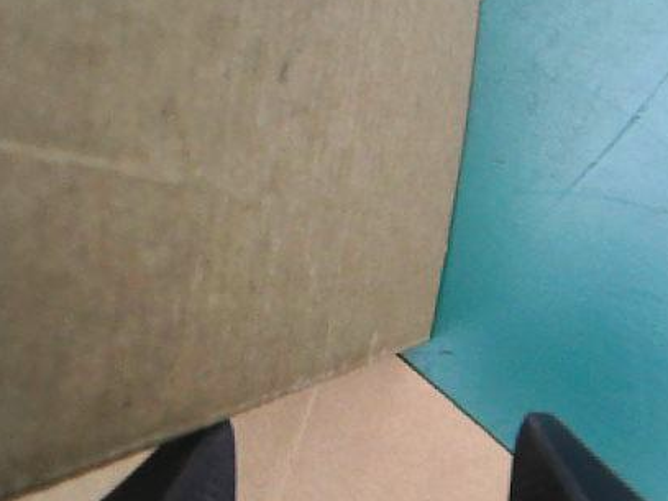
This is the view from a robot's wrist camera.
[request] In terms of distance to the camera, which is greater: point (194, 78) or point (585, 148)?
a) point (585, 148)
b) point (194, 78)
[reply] a)
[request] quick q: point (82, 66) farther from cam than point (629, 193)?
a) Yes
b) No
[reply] b)
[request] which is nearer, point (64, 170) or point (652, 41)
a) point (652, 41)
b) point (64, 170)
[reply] b)
